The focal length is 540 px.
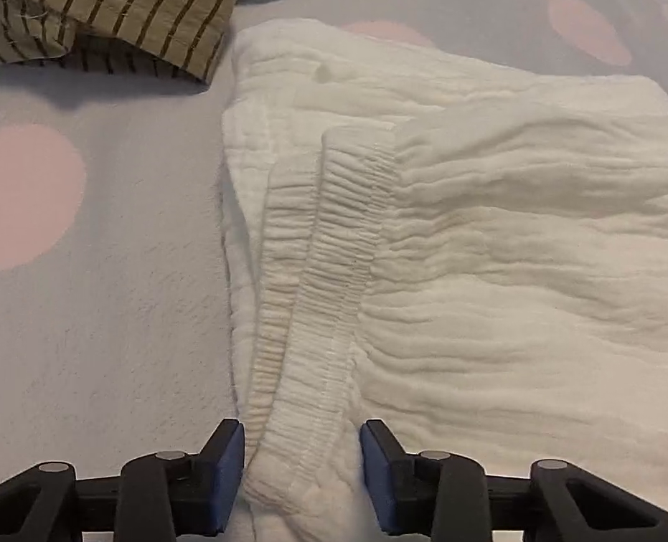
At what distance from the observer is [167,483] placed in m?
0.088

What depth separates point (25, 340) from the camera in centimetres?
17.4

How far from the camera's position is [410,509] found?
0.094 metres

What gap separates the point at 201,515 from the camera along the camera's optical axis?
0.305ft

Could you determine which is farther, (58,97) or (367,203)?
(58,97)

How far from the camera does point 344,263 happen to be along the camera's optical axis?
15.3 centimetres

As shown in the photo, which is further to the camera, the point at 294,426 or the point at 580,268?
the point at 580,268

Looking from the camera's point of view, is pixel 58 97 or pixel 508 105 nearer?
pixel 508 105

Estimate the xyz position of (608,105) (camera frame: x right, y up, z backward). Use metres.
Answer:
(0.108, 0.066, -0.184)

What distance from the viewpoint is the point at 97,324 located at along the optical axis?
183mm

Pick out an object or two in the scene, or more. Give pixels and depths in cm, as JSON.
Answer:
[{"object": "cream trousers", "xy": [531, 257], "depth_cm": 16.3}]

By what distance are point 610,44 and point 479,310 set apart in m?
0.297

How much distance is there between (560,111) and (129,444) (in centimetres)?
19.0

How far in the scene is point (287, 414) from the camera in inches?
5.57

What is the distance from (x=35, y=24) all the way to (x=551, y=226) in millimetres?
215

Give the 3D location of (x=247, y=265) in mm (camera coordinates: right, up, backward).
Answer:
(-26, 2, -163)

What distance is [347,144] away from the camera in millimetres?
156

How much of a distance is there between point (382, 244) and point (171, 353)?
8.7 cm
